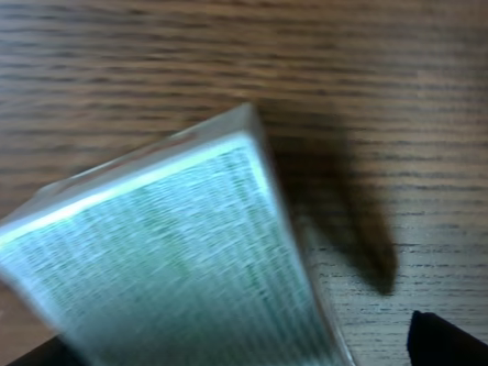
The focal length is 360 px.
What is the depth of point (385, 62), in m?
0.077
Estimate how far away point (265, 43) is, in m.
0.073
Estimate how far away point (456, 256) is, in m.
0.103
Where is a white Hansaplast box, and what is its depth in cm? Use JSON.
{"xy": [146, 253], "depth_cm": 6.0}
